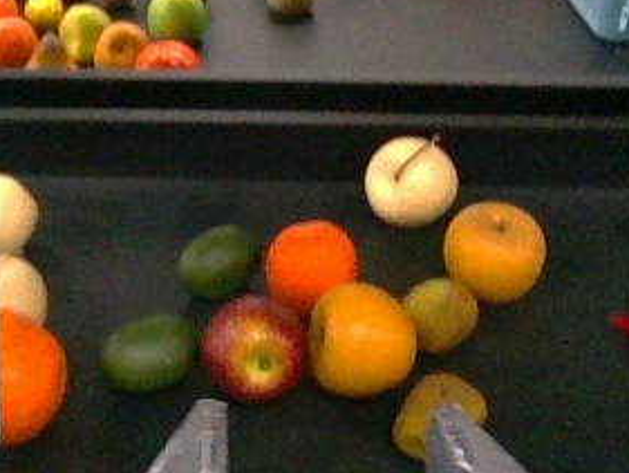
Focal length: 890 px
<question>How far off is the red apple located at [251, 348] from whoever took this picture in centimetres? Tell me briefly.</question>
<answer>I'd say 66.2 cm.</answer>
<question>What's the depth to the surface at [350, 294] in centimetres? Tell me briefly.</question>
<answer>That's 69.1 cm.</answer>
<question>What's the distance from my viewpoint to the surface at [231, 391] in centimetres? Tell me briefly.</question>
<answer>Roughly 67.2 cm.</answer>
